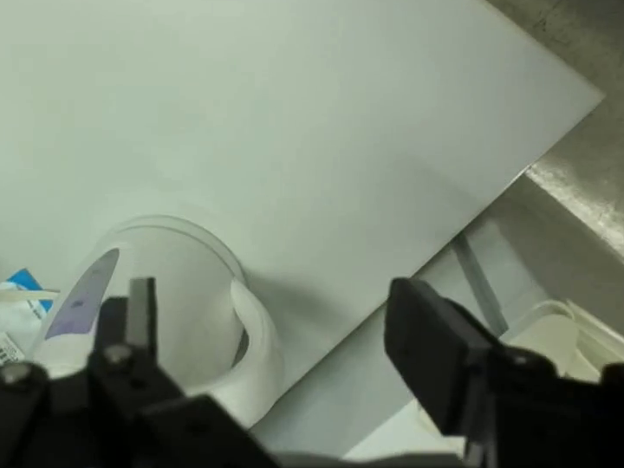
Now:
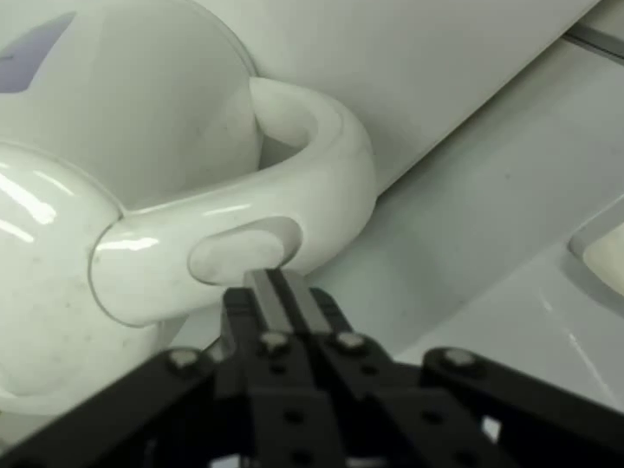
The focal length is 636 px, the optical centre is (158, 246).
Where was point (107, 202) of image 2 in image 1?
hidden
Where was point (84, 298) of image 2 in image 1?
hidden
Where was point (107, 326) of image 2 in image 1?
hidden
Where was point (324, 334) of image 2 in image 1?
on the gripper
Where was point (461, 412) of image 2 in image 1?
on the gripper
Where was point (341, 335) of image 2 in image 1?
on the gripper
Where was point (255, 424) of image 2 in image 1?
on the gripper
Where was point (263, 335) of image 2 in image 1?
on the gripper
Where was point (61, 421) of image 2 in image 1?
on the gripper
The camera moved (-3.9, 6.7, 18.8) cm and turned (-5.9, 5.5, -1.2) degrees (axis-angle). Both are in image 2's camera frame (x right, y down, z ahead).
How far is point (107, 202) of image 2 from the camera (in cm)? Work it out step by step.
In image 1: hidden, so can't triangulate
Depth ≈ 20.0 cm
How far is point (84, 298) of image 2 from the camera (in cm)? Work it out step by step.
In image 1: hidden, so can't triangulate
Depth ≈ 20.6 cm
